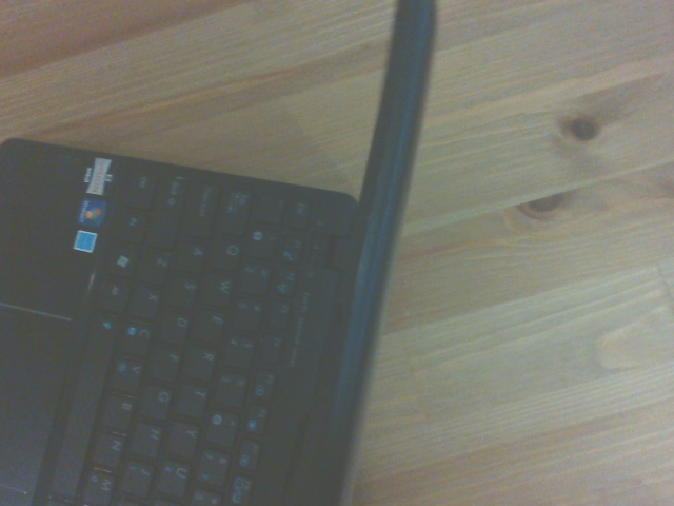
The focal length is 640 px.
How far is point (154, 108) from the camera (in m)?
0.360
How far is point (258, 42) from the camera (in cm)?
36.3
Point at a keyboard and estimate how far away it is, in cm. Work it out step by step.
Location: (209, 326)
Opposite edges: (89, 328), (317, 372)
Span in pixels = √((317 − 89)² + (372 − 328)²) = 232 px
Real span ≈ 11.9 cm
Depth = focal length × real span / span in pixels = 640 × 11.9 / 232 = 32.8 cm
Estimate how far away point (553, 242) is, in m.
0.331
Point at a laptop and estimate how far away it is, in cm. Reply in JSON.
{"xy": [191, 311], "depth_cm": 32.2}
